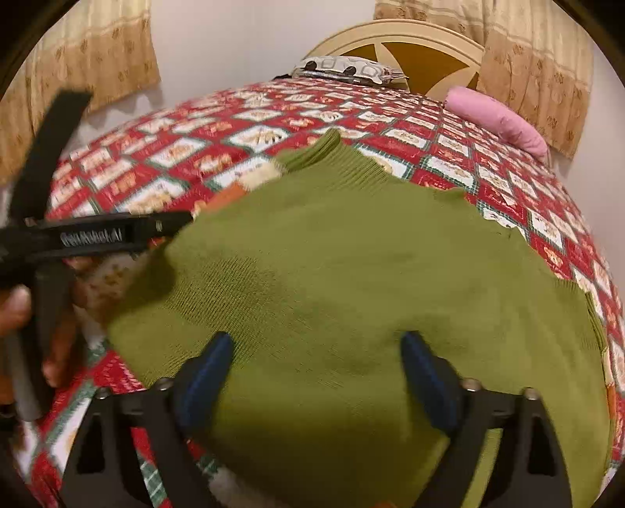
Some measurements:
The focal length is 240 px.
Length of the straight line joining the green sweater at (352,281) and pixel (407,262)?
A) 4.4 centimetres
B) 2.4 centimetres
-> A) 4.4 centimetres
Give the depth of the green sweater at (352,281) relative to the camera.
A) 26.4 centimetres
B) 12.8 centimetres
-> B) 12.8 centimetres
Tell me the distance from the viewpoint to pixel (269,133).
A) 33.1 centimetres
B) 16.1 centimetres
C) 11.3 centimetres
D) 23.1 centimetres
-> A) 33.1 centimetres
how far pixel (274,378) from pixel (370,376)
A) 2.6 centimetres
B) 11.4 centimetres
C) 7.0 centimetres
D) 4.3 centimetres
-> D) 4.3 centimetres
